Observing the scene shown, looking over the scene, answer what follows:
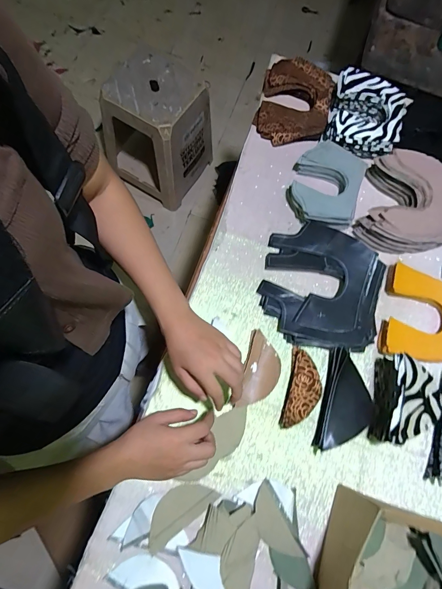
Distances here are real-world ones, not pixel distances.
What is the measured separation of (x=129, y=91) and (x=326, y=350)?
3.313ft

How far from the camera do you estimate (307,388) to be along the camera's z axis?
49.5 centimetres

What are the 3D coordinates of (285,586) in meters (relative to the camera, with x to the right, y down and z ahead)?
(0.084, 0.380, 0.428)

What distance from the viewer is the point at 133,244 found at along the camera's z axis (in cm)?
40.0

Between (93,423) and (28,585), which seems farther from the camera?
(28,585)

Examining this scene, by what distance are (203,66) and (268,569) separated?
6.212 ft

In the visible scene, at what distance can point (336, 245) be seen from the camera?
558mm

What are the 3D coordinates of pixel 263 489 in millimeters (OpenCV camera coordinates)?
(59, 271, 457)

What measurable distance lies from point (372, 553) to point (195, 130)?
47.87 inches

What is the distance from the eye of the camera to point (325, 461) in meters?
0.484

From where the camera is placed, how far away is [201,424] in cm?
41.1

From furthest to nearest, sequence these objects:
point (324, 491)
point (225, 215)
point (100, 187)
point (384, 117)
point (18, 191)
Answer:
point (384, 117), point (225, 215), point (324, 491), point (100, 187), point (18, 191)

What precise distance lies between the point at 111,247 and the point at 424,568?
579 mm

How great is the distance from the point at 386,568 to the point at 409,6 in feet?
3.639

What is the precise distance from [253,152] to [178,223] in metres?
0.744

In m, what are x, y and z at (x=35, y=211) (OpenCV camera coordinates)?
(-0.130, -0.058, 0.231)

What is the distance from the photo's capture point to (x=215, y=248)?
57.0 centimetres

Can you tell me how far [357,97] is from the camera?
641mm

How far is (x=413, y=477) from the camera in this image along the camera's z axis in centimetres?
48.7

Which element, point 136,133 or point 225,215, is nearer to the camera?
point 225,215

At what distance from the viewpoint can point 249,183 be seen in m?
0.614

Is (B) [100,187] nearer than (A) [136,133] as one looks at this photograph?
Yes

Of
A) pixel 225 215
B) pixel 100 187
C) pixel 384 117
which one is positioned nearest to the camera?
pixel 100 187
